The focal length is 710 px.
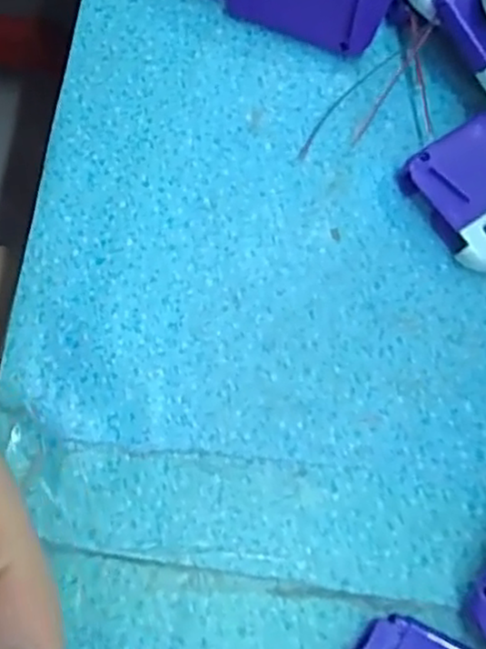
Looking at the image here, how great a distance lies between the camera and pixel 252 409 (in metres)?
0.27

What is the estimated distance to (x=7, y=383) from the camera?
25.1cm

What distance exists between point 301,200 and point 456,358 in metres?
0.08

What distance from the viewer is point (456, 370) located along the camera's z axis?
0.28 meters

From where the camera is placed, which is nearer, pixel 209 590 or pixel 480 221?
pixel 209 590

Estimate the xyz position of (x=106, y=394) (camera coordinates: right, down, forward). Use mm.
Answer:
(-49, 23, 258)

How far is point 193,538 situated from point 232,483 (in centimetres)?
2.1

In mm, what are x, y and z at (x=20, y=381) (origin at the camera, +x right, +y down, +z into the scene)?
(-79, 19, 252)

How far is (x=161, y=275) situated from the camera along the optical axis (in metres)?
0.27

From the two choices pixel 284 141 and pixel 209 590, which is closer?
pixel 209 590

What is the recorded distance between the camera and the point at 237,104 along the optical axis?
0.29 meters

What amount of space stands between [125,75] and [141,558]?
183 millimetres

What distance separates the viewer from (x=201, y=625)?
0.25 metres

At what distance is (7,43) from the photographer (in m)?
1.00

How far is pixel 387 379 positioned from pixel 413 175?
0.08 metres

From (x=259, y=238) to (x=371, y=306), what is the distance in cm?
4.8

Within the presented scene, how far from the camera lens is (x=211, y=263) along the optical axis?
0.903 ft

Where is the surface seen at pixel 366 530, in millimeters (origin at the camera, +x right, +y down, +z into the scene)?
(39, 64, 263)

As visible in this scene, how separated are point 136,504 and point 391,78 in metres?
0.20

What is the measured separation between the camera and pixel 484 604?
0.827 ft
